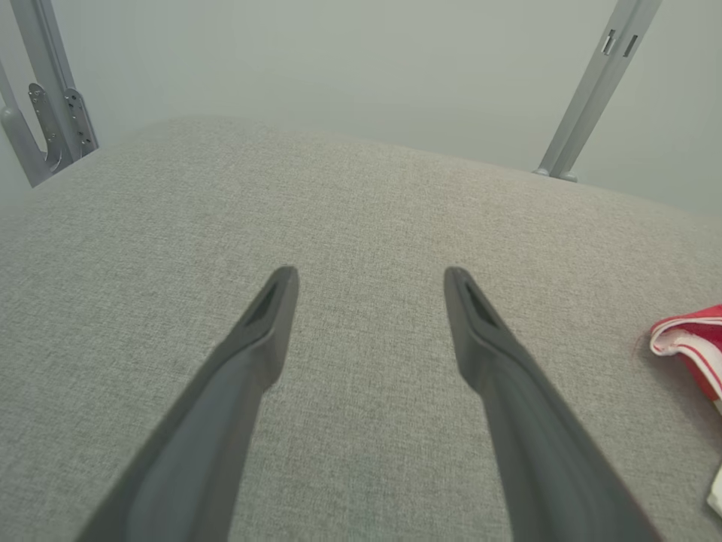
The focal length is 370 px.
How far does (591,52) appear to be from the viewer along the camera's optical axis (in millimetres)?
538

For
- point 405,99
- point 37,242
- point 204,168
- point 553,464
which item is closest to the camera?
point 553,464

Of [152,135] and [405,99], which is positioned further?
[405,99]

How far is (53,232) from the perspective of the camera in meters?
0.237

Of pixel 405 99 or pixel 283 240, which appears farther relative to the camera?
pixel 405 99

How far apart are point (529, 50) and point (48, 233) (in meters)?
0.642

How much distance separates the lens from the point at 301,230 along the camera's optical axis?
263 millimetres

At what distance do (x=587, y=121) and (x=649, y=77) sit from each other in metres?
0.104

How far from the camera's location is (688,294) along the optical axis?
26.8 cm

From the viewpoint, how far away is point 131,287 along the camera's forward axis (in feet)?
0.691

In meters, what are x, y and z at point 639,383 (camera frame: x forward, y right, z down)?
(0.206, 0.159, 0.064)

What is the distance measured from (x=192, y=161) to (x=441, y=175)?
0.230 metres

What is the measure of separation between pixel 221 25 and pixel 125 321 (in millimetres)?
583

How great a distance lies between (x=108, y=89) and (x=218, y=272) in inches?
27.22

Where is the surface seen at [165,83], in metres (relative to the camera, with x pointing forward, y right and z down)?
(0.655, -0.359, -0.345)

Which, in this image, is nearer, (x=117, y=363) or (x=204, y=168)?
(x=117, y=363)

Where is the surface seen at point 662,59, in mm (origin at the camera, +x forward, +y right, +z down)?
(537, 468, -327)

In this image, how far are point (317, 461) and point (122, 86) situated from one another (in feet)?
2.604

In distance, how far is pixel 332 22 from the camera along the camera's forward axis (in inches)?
21.90

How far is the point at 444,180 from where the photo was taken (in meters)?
0.344

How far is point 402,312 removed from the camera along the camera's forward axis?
22.0 centimetres

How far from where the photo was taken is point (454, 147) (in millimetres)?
671

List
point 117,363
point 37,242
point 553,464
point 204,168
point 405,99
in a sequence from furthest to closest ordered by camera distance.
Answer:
point 405,99
point 204,168
point 37,242
point 117,363
point 553,464
